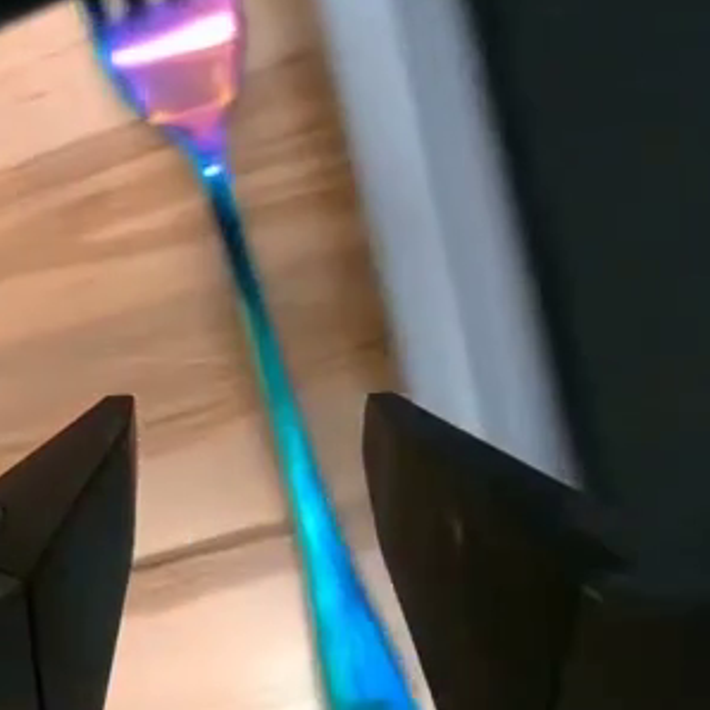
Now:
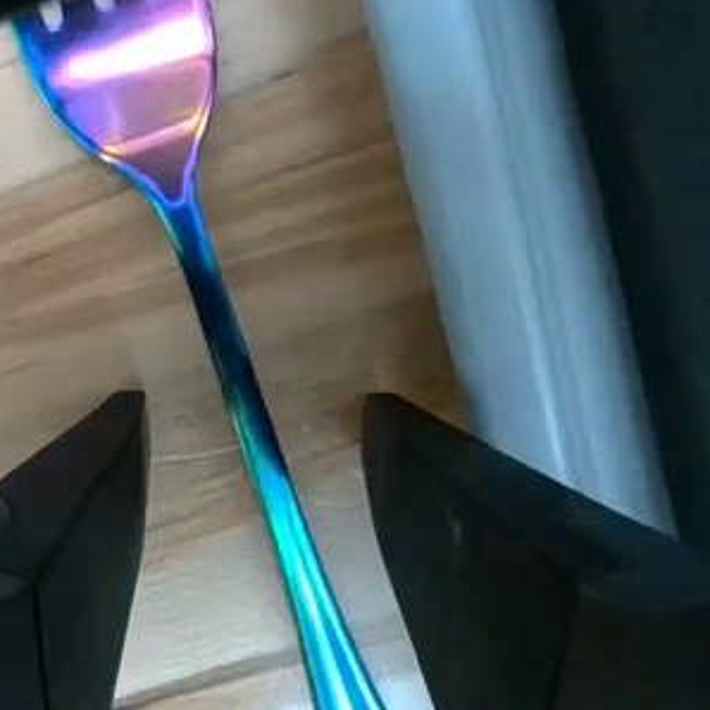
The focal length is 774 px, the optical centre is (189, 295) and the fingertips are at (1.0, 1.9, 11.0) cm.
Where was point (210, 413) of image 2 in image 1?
[226, 326]
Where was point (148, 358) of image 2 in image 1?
[180, 280]
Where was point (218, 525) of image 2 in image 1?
[228, 416]
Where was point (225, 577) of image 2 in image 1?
[233, 460]
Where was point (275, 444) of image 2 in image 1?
[272, 352]
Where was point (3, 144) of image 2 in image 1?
[74, 106]
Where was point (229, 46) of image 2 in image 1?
[251, 35]
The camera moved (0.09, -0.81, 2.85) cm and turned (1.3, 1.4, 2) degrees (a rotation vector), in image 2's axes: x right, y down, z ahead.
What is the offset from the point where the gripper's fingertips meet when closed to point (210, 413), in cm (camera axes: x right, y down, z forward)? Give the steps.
Same point in image 1: (226, 326)
Lens distortion: small
Without the rotation = (226, 326) rotated by (-1.3, -1.4, -2) degrees = (208, 343)
Shift in y = 343 - 413 = -70 px
Pixels from centre = 343 - 295 = 48 px
Depth = (focal length × move down - pixels from centre × move ahead) / shift = (774 × (-0.81) - 48 × 2.85) / (-70) = (-626.94 - 136.8) / (-70) = -763.74 / (-70) = 10.9 cm
Right of the camera = (x - centre x) × depth / focal length = (210 - 189) × 10.9 / 774 = 0.3 cm
Down from the camera = (y - centre y) × depth / focal length = (413 - 295) × 10.9 / 774 = 1.7 cm
From the fingertips = (right, down, depth) - fingertips = (0.3, 1.7, 10.9) - (1.0, 1.9, 11.0) = (-0.7, -0.2, -0.1) cm
Between the fingers? yes
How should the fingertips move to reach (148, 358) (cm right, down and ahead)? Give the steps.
Same point in image 1: (180, 280)
Lens distortion: small
Without the rotation = (180, 280) rotated by (-1.3, -1.4, -2) degrees = (161, 298)
Shift in y = 298 - 358 = -60 px
Pixels from centre = 298 - 295 = 3 px
Depth = (focal length × move down - pixels from centre × move ahead) / shift = (774 × (-0.81) - 3 × 2.85) / (-60) = (-626.94 - 8.55) / (-60) = -635.49 / (-60) = 10.6 cm
Right of the camera = (x - centre x) × depth / focal length = (148 - 189) × 10.6 / 774 = -0.6 cm
Down from the camera = (y - centre y) × depth / focal length = (358 - 295) × 10.6 / 774 = 0.9 cm
From the fingertips = (right, down, depth) - fingertips = (-0.6, 0.9, 10.6) - (1.0, 1.9, 11.0) = (-1.6, -1.0, -0.4) cm
Between the fingers? maybe
